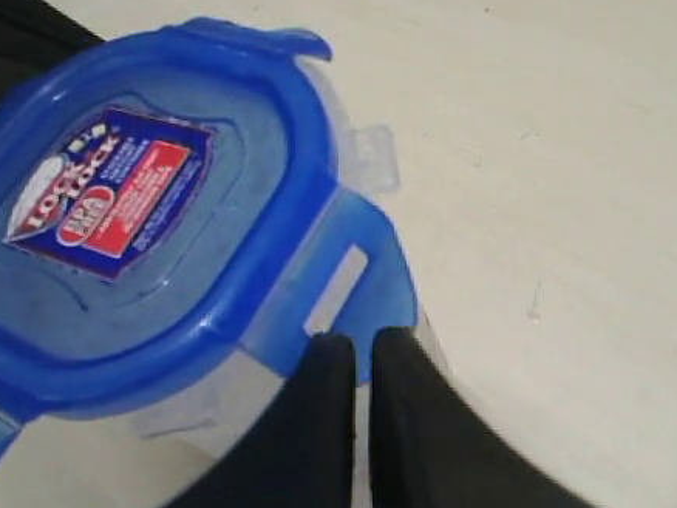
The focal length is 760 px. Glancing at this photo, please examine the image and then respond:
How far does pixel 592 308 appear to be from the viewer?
301 mm

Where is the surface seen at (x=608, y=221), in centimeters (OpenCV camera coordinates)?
(11.2, -1.4, 31.7)

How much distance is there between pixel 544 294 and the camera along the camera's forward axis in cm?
31.0

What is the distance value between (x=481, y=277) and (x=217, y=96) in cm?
19.6

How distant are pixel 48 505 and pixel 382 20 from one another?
0.954 ft

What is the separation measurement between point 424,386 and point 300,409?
0.053ft

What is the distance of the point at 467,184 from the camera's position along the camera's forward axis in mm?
347

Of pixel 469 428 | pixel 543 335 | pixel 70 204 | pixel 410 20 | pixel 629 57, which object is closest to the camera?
pixel 469 428

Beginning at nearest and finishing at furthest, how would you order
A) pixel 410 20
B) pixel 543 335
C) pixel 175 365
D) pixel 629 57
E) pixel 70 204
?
pixel 175 365
pixel 70 204
pixel 543 335
pixel 629 57
pixel 410 20

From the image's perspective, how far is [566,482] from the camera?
0.274 m

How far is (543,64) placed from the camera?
1.207 feet

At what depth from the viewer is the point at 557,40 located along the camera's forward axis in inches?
14.66

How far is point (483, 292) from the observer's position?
1.043 ft

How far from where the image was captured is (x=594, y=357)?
0.955 feet

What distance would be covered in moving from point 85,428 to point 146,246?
9.34 inches

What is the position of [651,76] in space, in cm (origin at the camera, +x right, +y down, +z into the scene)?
(14.2, -8.1, 34.6)

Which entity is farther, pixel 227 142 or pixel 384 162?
pixel 384 162

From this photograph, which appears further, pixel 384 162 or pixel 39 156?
pixel 384 162

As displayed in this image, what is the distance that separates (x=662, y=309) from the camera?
0.293 meters

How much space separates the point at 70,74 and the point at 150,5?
0.352 metres

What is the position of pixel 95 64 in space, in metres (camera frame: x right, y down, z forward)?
(-0.053, -0.041, 0.164)

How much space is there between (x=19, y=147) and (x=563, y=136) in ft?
0.828

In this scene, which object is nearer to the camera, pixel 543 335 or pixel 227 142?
pixel 227 142
